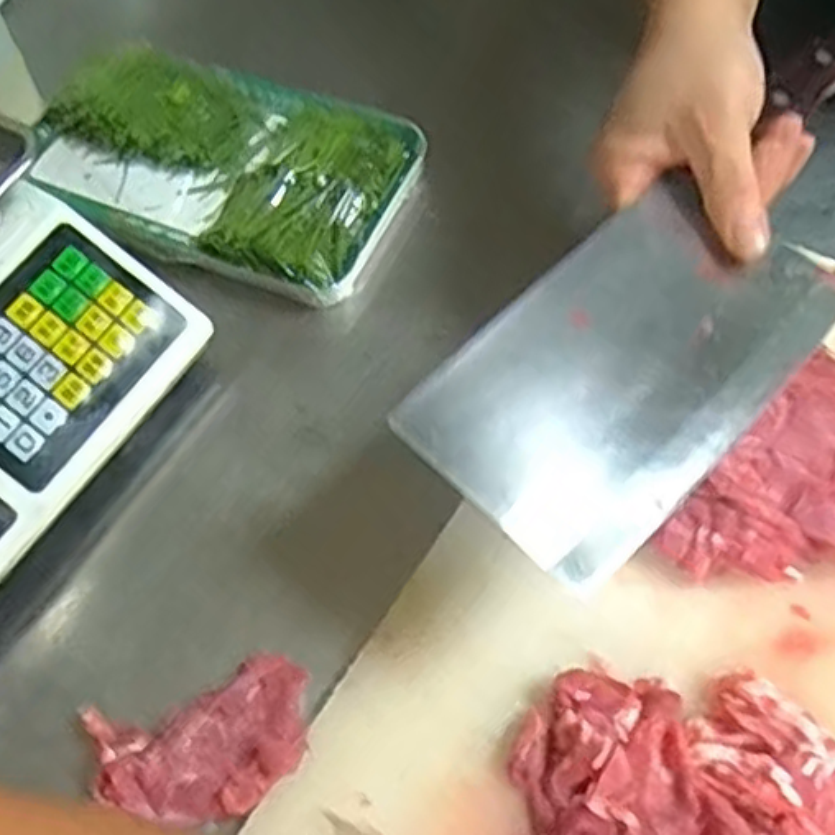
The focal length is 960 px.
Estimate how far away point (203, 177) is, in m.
0.559
